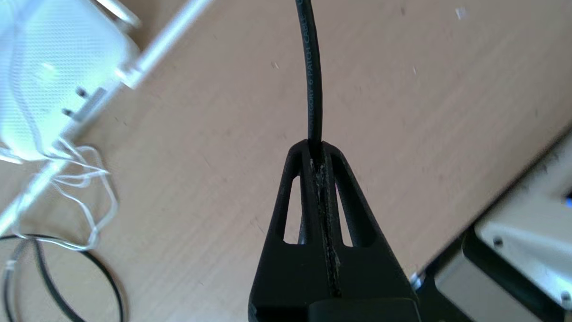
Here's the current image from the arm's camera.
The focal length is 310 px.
> Tell me the distance from the viewpoint to the spot at pixel <485, 92>. [centimeters] Reply in plain English.
Looks like 34.8 centimeters.
> Tell me the distance from the viewpoint to the spot at pixel <15, 236>. [centimeters] Reply in plain English.
Looks like 40.4 centimeters.
> Tell me the distance from the viewpoint to the spot at pixel <67, 135>. [centimeters] Reply in plain English.
Looks like 36.5 centimeters.
> Tell me the distance from the viewpoint to the spot at pixel <337, 91>. [centimeters] Reply in plain English.
Looks like 36.1 centimeters.
> Tell me the distance from the viewpoint to the spot at pixel <473, 193>. [centimeters] Reply in plain English.
Looks like 35.7 centimeters.
> Tell me the distance from the viewpoint to the spot at pixel <83, 167>. [centimeters] Reply in plain English.
Looks like 38.6 centimeters.
